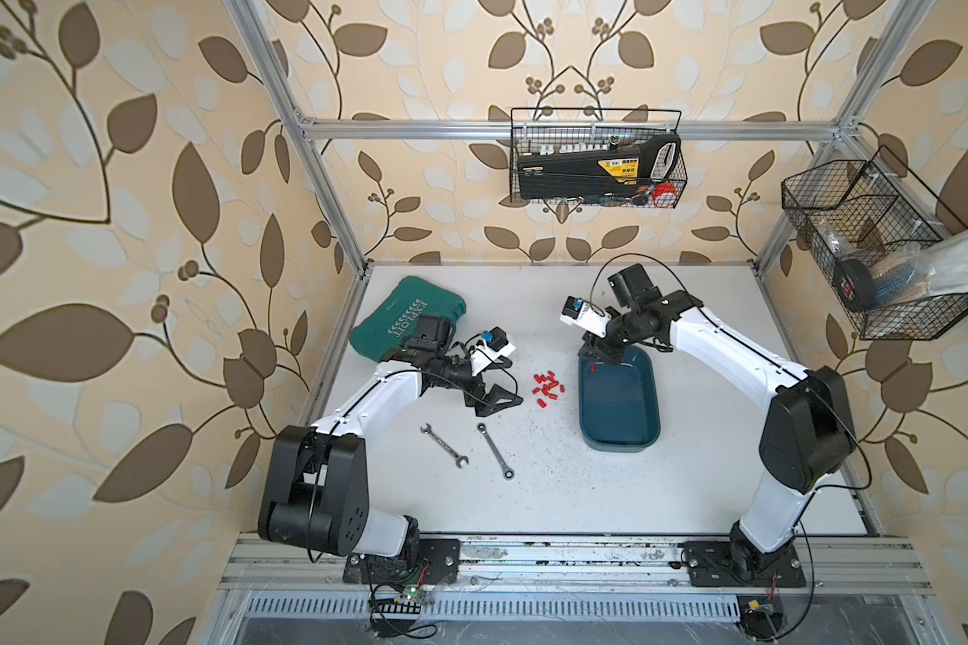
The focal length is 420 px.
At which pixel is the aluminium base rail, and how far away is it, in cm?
(488, 569), 75.6 cm
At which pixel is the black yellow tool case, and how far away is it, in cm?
(622, 170), 84.8 cm
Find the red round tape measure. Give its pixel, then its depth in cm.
(664, 193), 87.8 cm
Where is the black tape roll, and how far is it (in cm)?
(855, 284), 67.9 cm
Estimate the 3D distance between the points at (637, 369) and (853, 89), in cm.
73.6
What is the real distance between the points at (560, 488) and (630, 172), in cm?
64.7
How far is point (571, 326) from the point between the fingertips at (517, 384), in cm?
15.7
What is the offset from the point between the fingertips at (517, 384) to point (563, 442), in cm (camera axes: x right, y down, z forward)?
9.6, 13.8, 7.5
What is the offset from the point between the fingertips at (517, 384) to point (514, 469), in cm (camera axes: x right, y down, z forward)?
-0.8, 18.4, 4.5
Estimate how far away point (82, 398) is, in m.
0.511
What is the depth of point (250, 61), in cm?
81.3
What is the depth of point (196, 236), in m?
0.682
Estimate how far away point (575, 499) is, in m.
0.831
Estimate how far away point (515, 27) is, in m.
0.800
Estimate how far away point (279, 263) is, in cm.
92.0
